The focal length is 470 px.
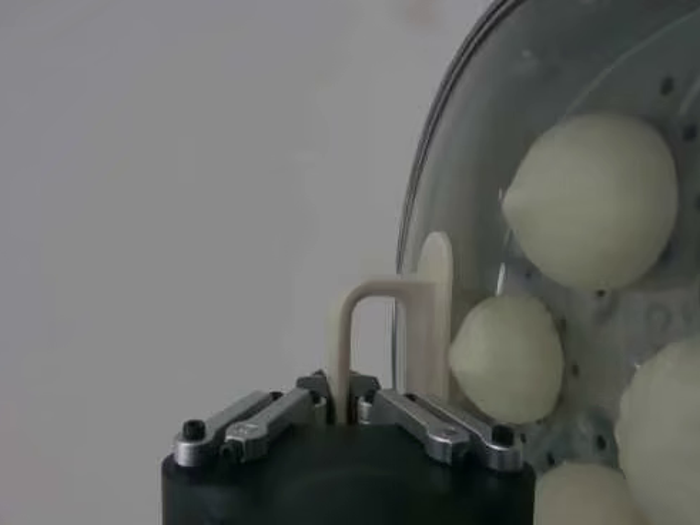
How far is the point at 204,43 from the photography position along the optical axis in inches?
19.06

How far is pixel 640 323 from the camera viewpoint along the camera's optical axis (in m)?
0.210

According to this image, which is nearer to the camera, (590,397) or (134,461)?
(590,397)

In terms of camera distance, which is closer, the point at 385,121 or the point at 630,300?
the point at 630,300

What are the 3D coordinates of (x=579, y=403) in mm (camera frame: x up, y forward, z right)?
(-67, 231, 109)

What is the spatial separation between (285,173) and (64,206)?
23.1 cm

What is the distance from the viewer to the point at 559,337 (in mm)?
235

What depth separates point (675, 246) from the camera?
191 mm

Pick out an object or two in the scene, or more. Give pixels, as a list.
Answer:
- glass lid (431, 200)

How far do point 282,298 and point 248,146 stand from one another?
164 mm

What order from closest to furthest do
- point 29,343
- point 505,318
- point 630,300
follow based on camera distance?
point 630,300
point 505,318
point 29,343

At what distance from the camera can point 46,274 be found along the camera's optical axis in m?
0.458

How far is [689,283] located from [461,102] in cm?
12.3

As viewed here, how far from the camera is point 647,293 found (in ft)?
0.664

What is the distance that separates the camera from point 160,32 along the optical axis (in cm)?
47.8

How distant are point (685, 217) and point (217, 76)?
1.441 feet

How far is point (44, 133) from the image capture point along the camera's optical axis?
1.510 feet

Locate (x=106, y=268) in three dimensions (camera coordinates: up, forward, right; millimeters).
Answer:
(-7, 466, -252)
